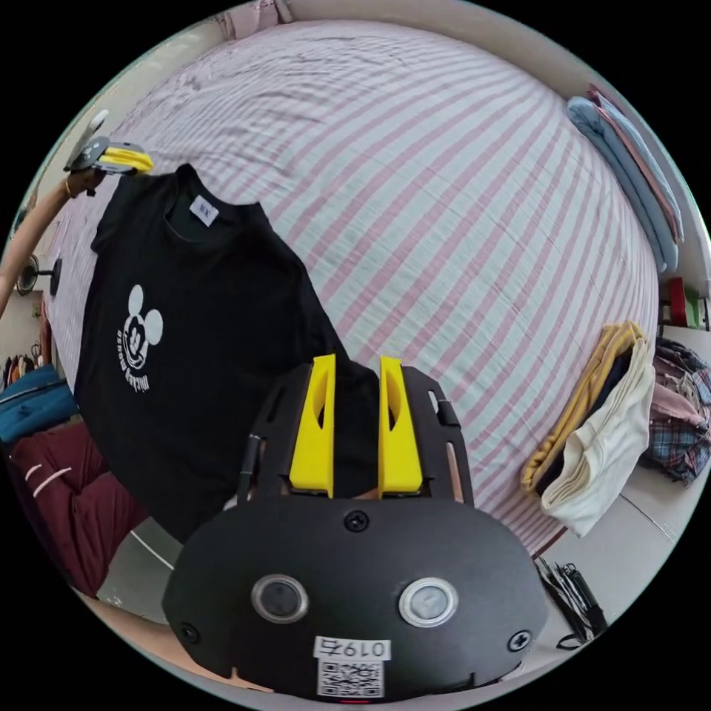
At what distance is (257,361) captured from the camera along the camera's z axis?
24.9 centimetres

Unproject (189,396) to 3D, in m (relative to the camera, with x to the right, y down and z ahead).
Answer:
(-0.262, 0.055, 0.256)

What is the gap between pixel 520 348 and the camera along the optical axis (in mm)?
233

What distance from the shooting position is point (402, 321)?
0.236 meters

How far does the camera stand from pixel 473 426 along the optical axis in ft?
0.826

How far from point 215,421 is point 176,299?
0.198m

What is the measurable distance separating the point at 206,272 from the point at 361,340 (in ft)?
0.791

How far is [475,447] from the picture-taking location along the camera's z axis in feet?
0.839

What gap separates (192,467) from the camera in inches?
10.49

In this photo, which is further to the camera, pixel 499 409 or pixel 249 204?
pixel 499 409

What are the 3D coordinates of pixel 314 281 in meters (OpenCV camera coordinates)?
(-0.053, -0.096, 0.233)

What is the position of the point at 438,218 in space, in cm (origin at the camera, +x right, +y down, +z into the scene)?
(10.2, -18.0, 21.3)

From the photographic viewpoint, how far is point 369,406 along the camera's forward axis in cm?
25.2

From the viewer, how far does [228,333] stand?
0.244 metres

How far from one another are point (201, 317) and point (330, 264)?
7.82 inches

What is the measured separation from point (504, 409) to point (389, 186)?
33.9 centimetres

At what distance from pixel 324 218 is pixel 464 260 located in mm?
181

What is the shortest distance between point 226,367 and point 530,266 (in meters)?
0.452

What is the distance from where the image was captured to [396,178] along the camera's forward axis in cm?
20.5

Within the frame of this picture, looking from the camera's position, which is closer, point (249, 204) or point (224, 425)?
point (249, 204)
